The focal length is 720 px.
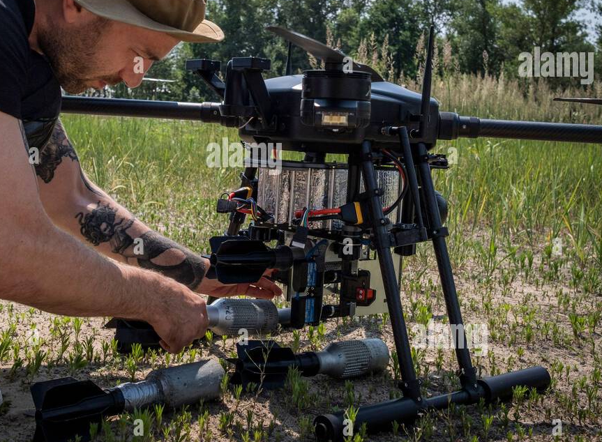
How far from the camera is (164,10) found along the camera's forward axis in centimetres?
214

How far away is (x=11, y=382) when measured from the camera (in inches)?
111

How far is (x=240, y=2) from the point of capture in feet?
228

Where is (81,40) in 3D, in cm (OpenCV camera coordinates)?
(-68, -56, 217)

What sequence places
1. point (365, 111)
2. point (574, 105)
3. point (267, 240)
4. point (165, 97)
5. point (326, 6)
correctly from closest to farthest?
1. point (365, 111)
2. point (267, 240)
3. point (574, 105)
4. point (165, 97)
5. point (326, 6)

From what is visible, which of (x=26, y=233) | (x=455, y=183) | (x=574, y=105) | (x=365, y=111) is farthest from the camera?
(x=574, y=105)

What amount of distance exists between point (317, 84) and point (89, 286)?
1.06 metres

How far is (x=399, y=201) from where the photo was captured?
2873mm

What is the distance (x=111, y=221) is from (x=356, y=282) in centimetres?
107

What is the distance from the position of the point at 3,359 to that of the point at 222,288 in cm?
100

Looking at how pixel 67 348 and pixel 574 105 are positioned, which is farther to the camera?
pixel 574 105

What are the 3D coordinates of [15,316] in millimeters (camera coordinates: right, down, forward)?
(-1483, 500, 3652)

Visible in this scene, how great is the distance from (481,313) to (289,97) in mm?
2152

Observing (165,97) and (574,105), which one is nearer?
(574,105)

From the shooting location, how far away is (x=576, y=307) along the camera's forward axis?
447 centimetres

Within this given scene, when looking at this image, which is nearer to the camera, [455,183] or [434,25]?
[434,25]

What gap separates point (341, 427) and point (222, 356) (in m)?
1.03

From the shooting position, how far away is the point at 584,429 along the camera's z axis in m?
2.82

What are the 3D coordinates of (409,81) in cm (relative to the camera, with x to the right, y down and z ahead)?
(132, -171, 885)

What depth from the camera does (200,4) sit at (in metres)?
2.23

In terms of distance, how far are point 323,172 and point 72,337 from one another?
154cm

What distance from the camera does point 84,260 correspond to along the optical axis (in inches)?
76.0

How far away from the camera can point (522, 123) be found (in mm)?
3795
